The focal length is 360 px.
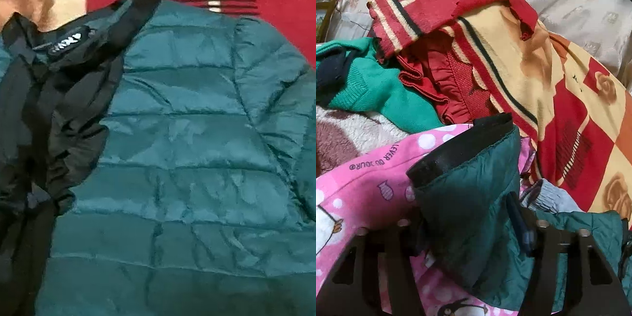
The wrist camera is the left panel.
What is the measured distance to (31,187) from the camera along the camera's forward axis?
0.844 ft

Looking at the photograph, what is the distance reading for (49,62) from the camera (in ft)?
1.103

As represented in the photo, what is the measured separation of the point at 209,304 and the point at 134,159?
5.52 inches

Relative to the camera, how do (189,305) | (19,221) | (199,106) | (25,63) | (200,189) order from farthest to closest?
(25,63)
(199,106)
(200,189)
(19,221)
(189,305)

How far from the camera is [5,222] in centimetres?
23.2

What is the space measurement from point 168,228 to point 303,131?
0.134 meters

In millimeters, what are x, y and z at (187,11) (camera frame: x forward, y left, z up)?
(346, -28, 154)

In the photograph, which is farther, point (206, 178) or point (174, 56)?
point (174, 56)

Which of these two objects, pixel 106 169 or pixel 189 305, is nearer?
pixel 189 305

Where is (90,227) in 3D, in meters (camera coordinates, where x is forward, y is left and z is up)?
(0.233, 0.045, -0.045)

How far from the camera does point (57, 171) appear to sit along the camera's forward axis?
0.886 feet

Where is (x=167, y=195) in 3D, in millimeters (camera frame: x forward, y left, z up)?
(262, -7, -28)

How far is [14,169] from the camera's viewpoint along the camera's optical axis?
272 mm

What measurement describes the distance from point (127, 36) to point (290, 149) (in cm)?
18.7

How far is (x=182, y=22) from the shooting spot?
33.9cm

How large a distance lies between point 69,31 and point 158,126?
0.527ft

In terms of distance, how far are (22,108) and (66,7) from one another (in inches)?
5.83

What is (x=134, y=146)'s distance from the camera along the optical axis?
29.1 centimetres

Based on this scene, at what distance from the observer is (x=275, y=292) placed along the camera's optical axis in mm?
187

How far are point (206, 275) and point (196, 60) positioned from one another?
204 millimetres

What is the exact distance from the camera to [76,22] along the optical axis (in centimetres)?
37.2

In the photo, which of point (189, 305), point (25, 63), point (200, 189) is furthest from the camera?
point (25, 63)
